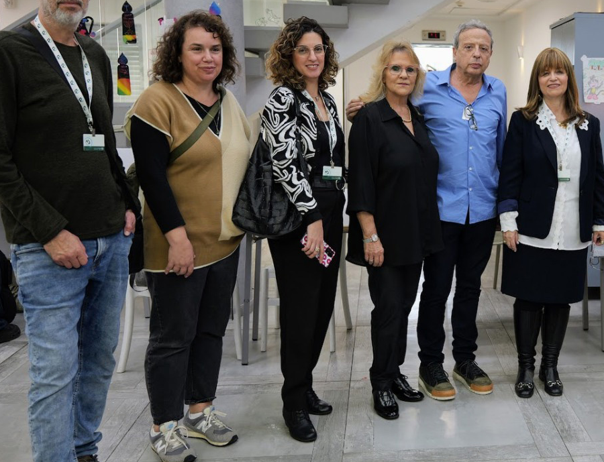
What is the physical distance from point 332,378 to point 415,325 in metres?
1.05

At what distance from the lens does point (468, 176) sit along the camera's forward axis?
272 cm

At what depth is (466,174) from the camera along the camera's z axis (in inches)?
107

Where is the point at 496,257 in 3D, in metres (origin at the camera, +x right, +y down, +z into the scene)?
(1.43, 0.20, 4.69)

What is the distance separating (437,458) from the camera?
2422mm

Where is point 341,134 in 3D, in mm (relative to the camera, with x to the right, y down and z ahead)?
(154, -378, 2493)

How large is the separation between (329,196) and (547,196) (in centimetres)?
102

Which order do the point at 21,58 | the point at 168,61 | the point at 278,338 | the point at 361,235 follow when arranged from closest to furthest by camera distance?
the point at 21,58 → the point at 168,61 → the point at 361,235 → the point at 278,338

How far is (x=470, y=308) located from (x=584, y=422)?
0.66 meters

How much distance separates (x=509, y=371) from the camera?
3240 millimetres

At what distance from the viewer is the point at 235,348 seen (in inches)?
140

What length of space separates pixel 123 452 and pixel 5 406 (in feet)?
2.76

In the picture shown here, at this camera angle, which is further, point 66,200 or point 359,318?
point 359,318

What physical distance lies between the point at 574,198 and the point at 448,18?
22.3ft

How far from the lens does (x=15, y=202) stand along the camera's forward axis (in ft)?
5.85

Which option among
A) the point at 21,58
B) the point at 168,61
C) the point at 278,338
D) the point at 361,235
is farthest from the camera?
the point at 278,338

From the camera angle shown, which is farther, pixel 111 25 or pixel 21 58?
pixel 111 25

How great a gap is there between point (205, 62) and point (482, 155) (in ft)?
4.17

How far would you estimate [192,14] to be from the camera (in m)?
2.22

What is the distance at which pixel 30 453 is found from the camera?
2.55 metres

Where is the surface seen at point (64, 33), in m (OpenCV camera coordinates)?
(-0.70, -0.58, 1.88)

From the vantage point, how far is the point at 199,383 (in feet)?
8.23

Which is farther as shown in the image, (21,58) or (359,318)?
(359,318)
